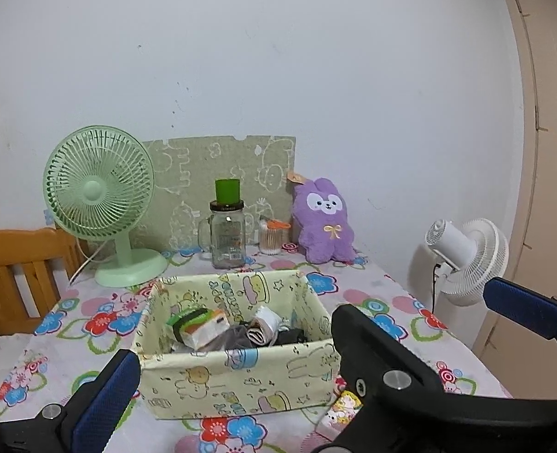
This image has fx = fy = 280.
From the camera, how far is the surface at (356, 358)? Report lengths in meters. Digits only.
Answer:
0.075
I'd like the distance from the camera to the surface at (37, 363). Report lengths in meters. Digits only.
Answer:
0.259
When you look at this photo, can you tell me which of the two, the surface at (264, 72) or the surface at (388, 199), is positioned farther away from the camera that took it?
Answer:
surface at (388, 199)
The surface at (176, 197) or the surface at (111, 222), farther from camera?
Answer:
surface at (176, 197)
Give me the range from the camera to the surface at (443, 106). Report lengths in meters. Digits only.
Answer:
0.780
